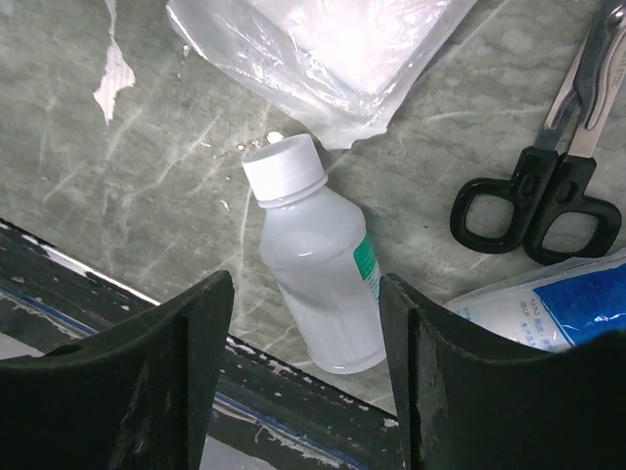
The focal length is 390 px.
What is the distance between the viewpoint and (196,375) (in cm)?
10.8

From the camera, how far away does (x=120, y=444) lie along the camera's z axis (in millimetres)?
70

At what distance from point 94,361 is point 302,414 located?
22.5 centimetres

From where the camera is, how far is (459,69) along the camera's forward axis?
13.8cm

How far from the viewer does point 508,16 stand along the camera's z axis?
0.127 meters

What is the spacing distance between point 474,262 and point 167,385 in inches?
5.41

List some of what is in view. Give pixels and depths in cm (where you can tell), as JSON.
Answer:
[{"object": "clear gauze packet", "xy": [323, 39]}, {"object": "blue packet", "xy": [558, 308], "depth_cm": 14.7}, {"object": "white bottle", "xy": [318, 274], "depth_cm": 14.8}]

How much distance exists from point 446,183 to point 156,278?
0.584 feet

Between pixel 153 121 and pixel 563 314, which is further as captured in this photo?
pixel 153 121

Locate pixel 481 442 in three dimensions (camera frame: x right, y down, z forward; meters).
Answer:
(0.027, 0.035, 0.063)

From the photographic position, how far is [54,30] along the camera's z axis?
0.565ft

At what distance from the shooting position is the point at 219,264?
0.711 ft

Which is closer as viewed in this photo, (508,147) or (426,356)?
(426,356)

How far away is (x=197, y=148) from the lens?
0.183m

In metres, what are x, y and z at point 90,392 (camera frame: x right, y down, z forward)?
(-0.036, 0.025, 0.060)

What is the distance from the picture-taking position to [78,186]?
0.707 feet

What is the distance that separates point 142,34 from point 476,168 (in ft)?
0.496

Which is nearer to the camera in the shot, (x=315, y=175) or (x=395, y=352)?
(x=395, y=352)
